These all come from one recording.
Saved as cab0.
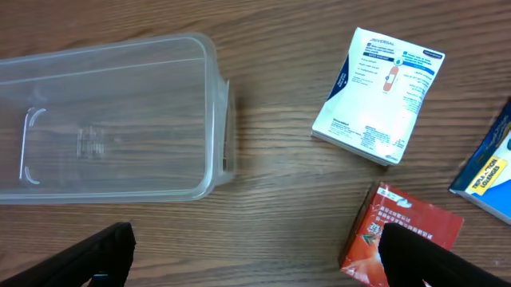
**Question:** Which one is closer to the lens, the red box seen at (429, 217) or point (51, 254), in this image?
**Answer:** the red box seen at (429, 217)

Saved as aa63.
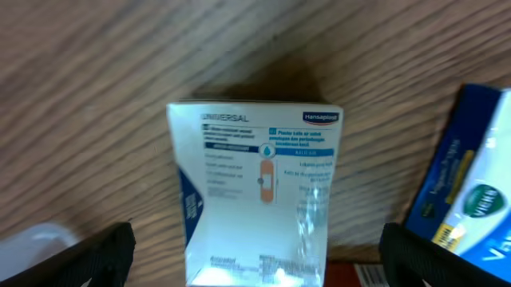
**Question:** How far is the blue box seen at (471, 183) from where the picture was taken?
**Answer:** around 135 mm

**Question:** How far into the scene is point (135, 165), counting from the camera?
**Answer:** around 171 mm

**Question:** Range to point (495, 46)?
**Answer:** around 139 mm

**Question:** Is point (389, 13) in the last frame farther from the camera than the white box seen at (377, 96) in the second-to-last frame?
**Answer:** no

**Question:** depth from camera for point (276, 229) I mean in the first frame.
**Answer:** around 269 mm

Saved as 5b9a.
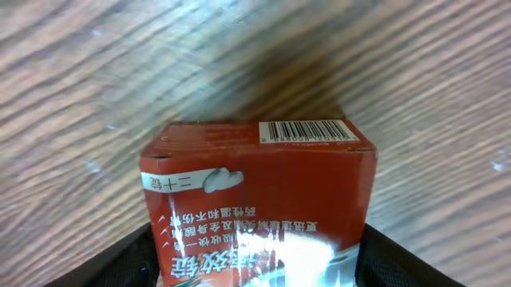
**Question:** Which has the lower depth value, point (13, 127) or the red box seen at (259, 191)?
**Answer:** the red box seen at (259, 191)

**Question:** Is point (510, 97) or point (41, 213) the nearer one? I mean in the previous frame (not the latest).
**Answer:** point (510, 97)

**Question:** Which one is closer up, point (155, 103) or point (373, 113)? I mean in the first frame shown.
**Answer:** point (373, 113)

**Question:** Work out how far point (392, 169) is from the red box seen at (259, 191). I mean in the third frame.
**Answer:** around 67 mm

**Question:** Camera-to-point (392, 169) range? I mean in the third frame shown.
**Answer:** around 108 mm

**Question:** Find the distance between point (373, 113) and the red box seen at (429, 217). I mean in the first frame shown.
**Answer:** around 99 mm

